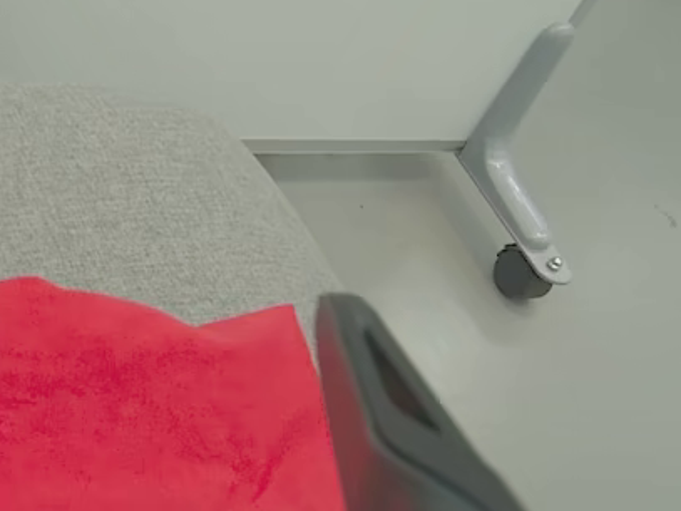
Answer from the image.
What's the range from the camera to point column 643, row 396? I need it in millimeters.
Depth: 1044 millimeters.
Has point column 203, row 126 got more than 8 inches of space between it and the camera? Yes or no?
yes
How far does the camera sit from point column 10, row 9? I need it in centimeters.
64.5 centimeters, roughly.
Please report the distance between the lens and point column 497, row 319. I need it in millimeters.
Roughly 1038 millimeters from the viewpoint.
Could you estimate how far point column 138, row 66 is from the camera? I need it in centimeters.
Maybe 75.3 centimeters.
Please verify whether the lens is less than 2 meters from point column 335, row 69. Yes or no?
yes
